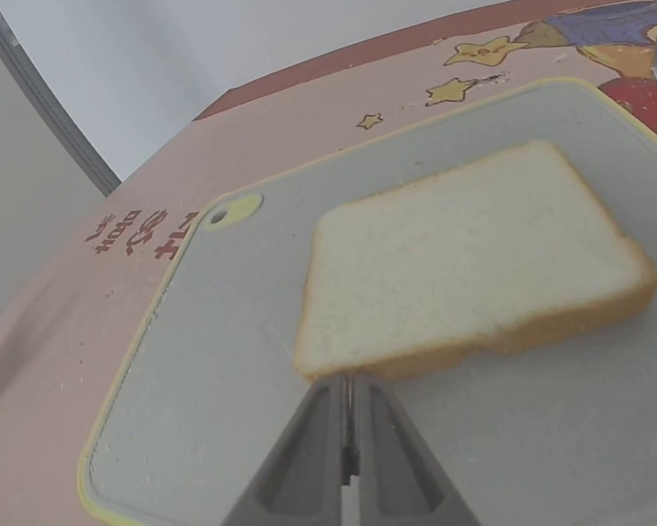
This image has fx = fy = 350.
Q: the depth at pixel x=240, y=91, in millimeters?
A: Roughly 539 mm from the viewpoint.
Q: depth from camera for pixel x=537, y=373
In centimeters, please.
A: Approximately 8.1 cm.
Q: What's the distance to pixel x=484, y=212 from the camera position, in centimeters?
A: Looks like 10.9 cm.
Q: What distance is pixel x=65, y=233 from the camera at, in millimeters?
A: Roughly 428 mm from the viewpoint.
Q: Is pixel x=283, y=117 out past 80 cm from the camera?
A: No.
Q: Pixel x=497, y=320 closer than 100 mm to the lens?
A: Yes.
